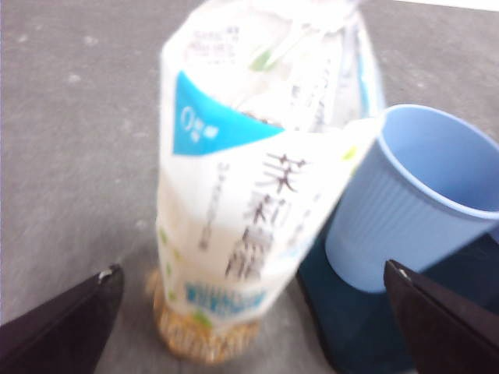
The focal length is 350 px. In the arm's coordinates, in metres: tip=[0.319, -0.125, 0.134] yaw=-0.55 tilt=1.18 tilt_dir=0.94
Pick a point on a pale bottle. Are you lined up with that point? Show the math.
Pale bottle: at (257, 195)
Spot straight below the gripper: (258, 272)
Error right in the image ≈ -0.007 m
Error up in the image ≈ -0.002 m
Image right, in the arm's axes = (cos(yaw), sin(yaw)) = (cos(-0.55), sin(-0.55)) = (0.853, -0.523)
Image up, in the arm's axes = (-sin(yaw), cos(yaw)) = (0.523, 0.853)
Move = error right · image right + error up · image up = -0.007 · (0.853, -0.523) + (-0.002) · (0.523, 0.853) = (-0.007, 0.002) m
New position = tip + move = (0.319, -0.125) + (-0.007, 0.002) = (0.312, -0.123) m
Length of the move = √((-0.007)² + 0.002²) = 0.007 m
Lined up (within 0.02 m)? 0.007 < 0.02, so yes
